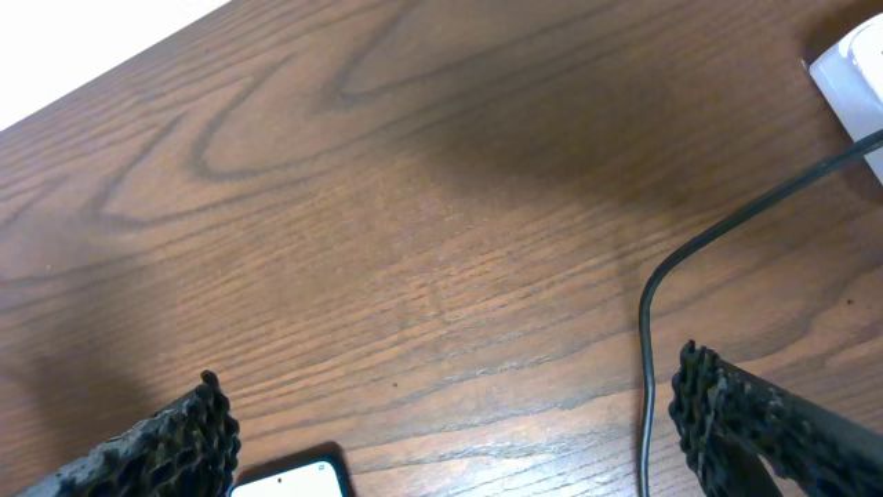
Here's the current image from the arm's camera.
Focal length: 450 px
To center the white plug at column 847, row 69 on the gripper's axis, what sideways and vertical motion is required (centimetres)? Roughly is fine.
The gripper should go 19 centimetres right and 6 centimetres up.
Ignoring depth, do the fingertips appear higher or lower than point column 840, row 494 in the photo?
In the photo, the fingertips appear higher than point column 840, row 494.
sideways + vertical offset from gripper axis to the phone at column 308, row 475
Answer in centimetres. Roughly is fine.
The alignment correction needed for the phone at column 308, row 475 in the tool frame is 7 centimetres left and 15 centimetres down.
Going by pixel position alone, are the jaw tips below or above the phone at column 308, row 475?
The jaw tips appear above the phone at column 308, row 475 in the 2D image.
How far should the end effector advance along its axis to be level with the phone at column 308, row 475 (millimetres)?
Roughly 105 millimetres ahead of the tips.
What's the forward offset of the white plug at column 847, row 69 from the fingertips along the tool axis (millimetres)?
150 millimetres ahead.
